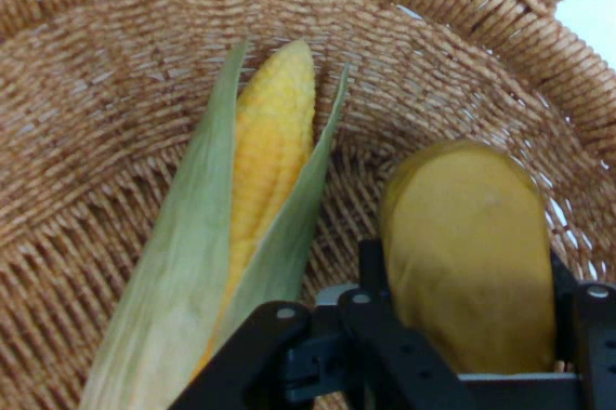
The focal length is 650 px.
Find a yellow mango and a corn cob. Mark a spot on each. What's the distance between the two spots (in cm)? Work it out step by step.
Yellow mango: at (466, 255), depth ≈ 15.8 cm
Corn cob: at (264, 146), depth ≈ 19.8 cm
Gap in the image plane ≈ 6.1 cm
Depth gap = 19.8 - 15.8 = 4.0 cm
Distance = √(gap in the image plane² + depth gap²) = √(6.1² + 4.0²) = 7.3 cm
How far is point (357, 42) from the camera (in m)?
0.217
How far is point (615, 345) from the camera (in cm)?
11.9
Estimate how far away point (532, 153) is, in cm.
21.9
